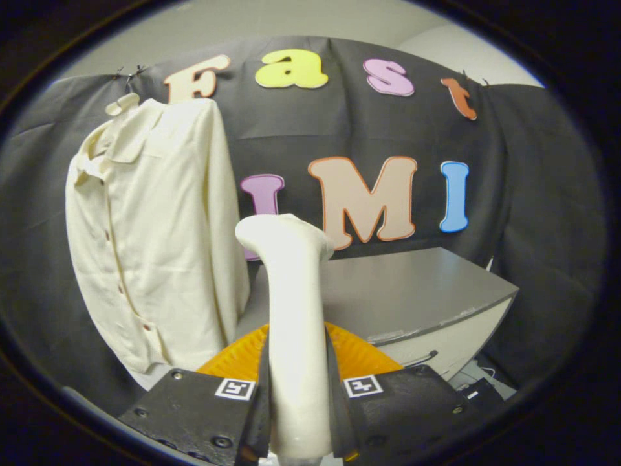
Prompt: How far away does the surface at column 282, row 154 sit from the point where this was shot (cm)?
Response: Roughly 55.6 centimeters

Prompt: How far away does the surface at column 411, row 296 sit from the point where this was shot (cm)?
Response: Roughly 33.9 centimeters

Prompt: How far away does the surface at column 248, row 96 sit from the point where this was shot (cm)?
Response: Roughly 49.4 centimeters

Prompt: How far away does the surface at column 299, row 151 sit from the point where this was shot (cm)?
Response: Roughly 56.0 centimeters

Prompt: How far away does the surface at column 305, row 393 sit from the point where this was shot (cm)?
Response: Roughly 7.2 centimeters

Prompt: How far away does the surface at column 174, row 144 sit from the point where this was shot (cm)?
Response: Roughly 21.4 centimeters

